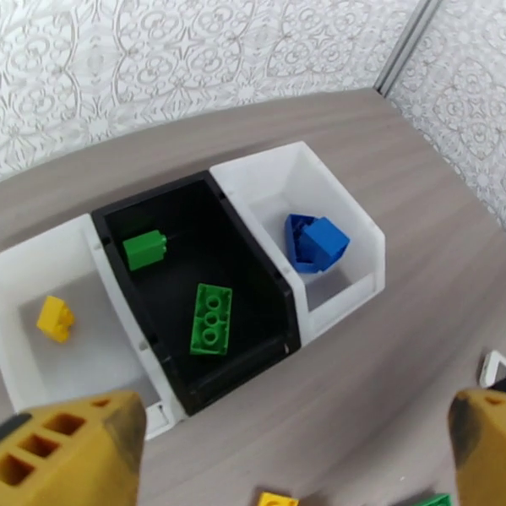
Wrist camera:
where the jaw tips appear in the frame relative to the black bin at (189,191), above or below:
below
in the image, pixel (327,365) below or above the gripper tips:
above
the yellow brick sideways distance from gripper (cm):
20.3 to the left
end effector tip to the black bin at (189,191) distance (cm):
26.5
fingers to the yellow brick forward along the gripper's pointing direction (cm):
13.5
